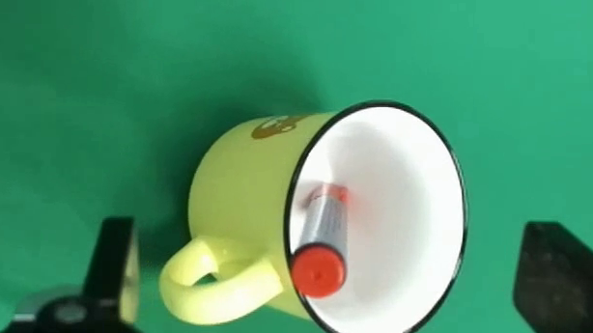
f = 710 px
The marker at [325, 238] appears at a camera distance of 25.2 cm.
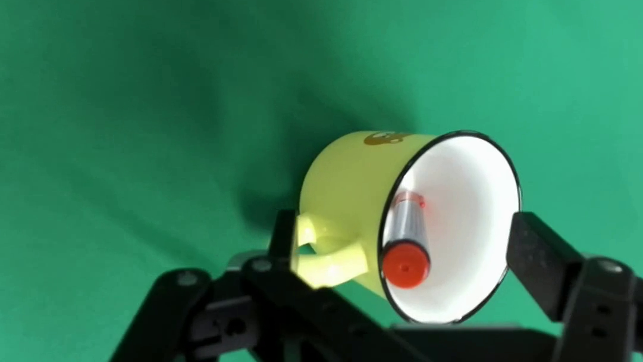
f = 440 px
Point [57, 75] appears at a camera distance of 18.5 cm.
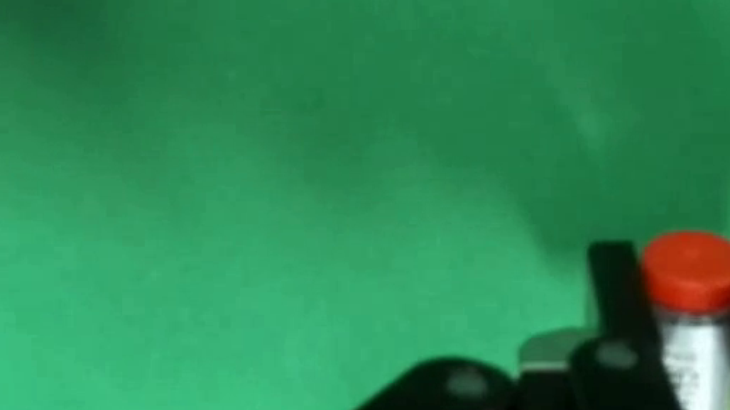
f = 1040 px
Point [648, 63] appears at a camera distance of 17.2 cm.
